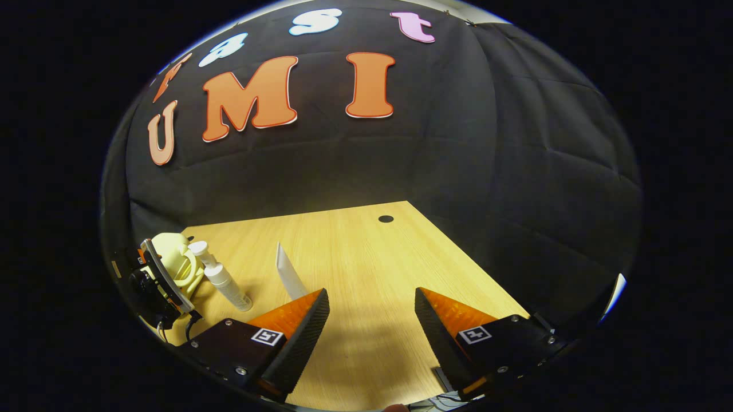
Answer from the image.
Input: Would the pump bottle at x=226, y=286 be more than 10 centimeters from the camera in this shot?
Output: Yes.
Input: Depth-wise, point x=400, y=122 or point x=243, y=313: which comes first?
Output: Should be point x=243, y=313.
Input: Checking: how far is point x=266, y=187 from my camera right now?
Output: 57.8 centimeters or so.
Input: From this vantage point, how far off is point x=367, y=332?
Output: About 24.3 centimeters.
